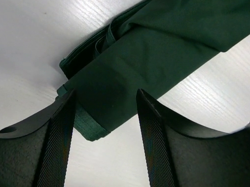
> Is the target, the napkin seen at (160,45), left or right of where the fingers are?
Right, I think.
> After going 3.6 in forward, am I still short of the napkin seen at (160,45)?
No.
